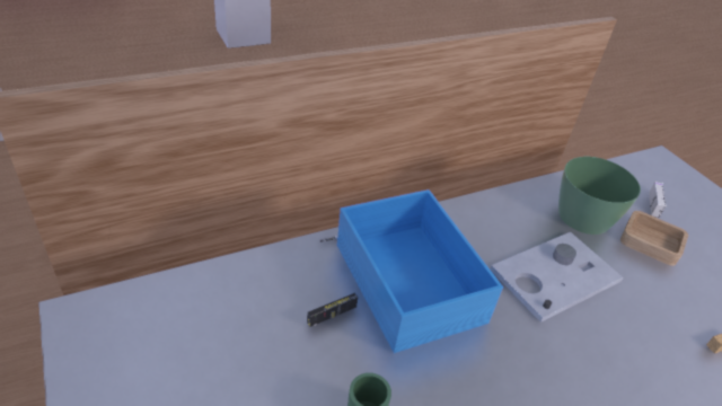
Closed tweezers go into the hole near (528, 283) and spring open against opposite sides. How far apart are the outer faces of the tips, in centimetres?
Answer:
4.7
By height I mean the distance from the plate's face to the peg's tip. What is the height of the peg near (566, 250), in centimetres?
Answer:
1.9
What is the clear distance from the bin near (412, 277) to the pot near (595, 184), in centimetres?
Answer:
26.1
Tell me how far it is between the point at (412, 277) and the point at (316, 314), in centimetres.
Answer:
19.0
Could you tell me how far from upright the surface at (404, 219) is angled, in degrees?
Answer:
0
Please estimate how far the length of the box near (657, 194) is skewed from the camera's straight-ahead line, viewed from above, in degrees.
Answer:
13
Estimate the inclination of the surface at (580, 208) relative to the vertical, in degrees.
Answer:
10
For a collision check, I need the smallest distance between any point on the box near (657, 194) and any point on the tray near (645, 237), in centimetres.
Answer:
3.7
